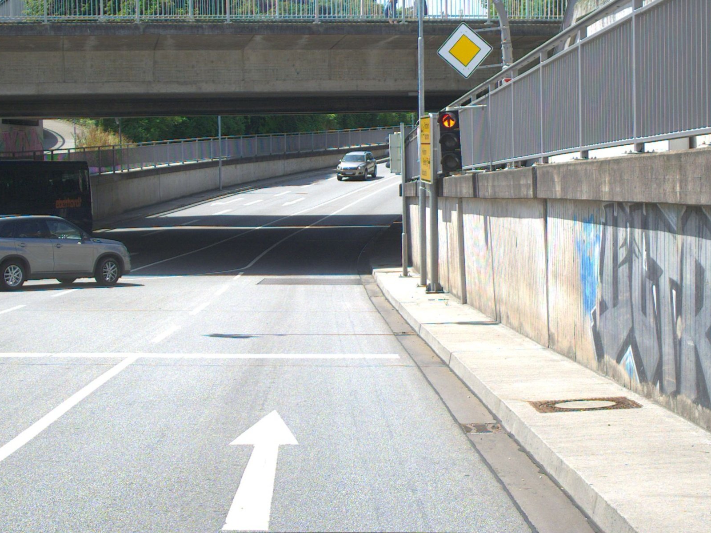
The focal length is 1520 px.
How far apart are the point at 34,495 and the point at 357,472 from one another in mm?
1993

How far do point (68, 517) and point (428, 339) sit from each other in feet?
41.1

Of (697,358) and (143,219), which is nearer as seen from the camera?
(697,358)

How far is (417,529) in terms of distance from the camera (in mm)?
7761

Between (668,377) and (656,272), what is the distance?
82 cm

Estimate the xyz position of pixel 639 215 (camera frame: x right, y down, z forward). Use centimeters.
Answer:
(226, -40, 1213)

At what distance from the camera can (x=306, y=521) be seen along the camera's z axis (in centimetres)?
780

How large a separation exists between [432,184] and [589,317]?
1977cm

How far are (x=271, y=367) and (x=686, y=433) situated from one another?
7.03 metres

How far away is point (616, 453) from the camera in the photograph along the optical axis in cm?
917

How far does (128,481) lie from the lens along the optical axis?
904 cm

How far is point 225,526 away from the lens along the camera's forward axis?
25.3ft

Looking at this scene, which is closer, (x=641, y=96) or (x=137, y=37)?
(x=641, y=96)

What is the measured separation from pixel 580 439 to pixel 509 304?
36.8ft

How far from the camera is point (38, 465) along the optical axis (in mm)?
9588

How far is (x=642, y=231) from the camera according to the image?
12.0 metres

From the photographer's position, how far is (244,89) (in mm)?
43139

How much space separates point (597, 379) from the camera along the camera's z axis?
1348 centimetres

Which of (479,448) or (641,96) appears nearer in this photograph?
(479,448)

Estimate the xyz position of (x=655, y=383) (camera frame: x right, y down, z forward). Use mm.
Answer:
(2293, 891, 11688)

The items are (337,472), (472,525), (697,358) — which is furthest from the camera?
(697,358)

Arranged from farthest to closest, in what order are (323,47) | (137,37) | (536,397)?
1. (323,47)
2. (137,37)
3. (536,397)

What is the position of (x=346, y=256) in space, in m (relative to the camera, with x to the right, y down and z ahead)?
(-0.26, -0.31, 46.80)
